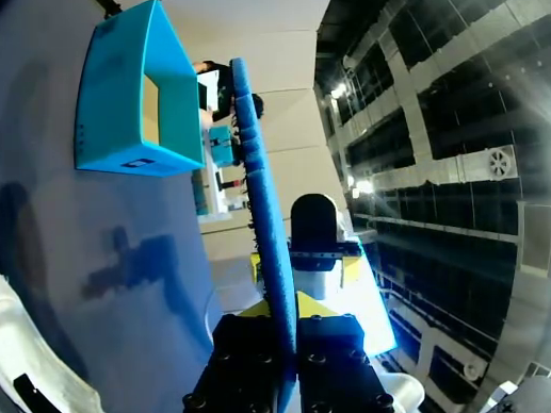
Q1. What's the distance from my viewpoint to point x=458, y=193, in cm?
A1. It's 311cm away.

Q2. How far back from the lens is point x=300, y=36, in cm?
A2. About 190cm from the camera.

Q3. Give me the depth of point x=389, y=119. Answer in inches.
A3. Point x=389, y=119 sits about 169in away.

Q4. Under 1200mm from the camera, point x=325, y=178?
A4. No

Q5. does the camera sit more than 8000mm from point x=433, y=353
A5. No

